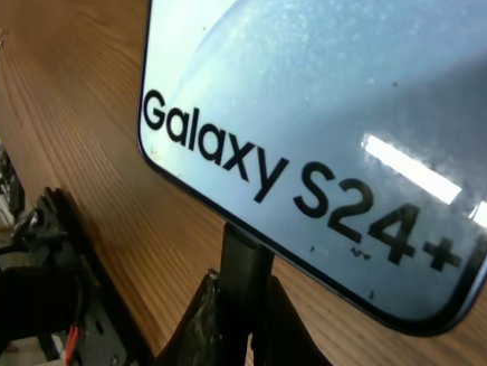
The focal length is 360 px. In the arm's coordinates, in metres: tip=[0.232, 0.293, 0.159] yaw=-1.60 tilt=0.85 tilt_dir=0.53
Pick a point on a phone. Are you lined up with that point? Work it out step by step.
Phone: pixel (360, 90)
Where the gripper would land if lowered straight down: (387, 275)
Error right in the picture ≈ 0.039 m, after correcting for the viewing angle (in raw pixels, the point is left of the landing spot)
Error up in the picture ≈ 0.037 m
Picture right, in the arm's axes = (cos(yaw), sin(yaw)) = (cos(-1.60), sin(-1.60)) = (-0.029, -1.000)
Picture up, in the arm's axes = (-sin(yaw), cos(yaw)) = (1.000, -0.029)
Move = error right · picture right + error up · picture up = 0.039 · (-0.029, -1.000) + 0.037 · (1.000, -0.029) = (0.036, -0.040) m
Target = tip + move = (0.232, 0.293) + (0.036, -0.040) = (0.268, 0.253) m
Length of the move = √(0.036² + (-0.040)²) = 0.054 m
Lined up (within 0.02 m)? 0.054 ≥ 0.02, so no
